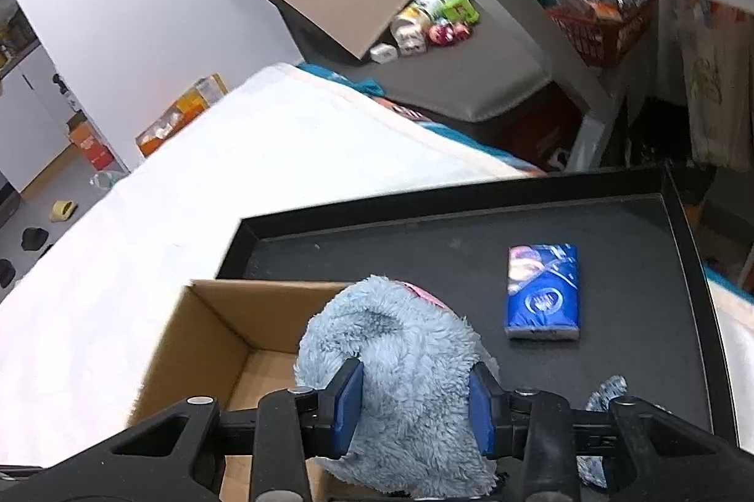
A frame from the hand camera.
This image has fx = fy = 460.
[INFO] foreground pick, the fluffy blue-grey plush seen at (419,352) vs the black tray seen at (648,316): fluffy blue-grey plush
[INFO] gripper opening for the blue tissue pack seen at (542,274) (m): 0.05
[INFO] depth to the blue tissue pack seen at (542,274) (m): 0.32
